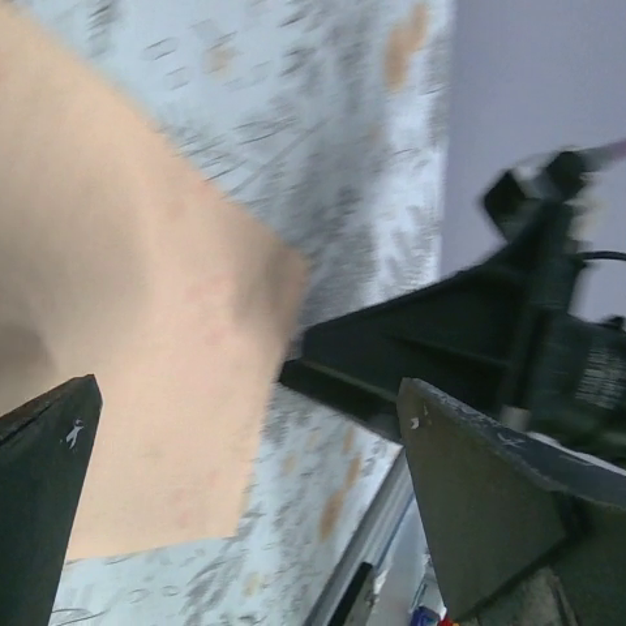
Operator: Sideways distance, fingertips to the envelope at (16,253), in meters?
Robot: 0.059 m left
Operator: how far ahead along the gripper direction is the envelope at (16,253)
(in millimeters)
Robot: 25 mm
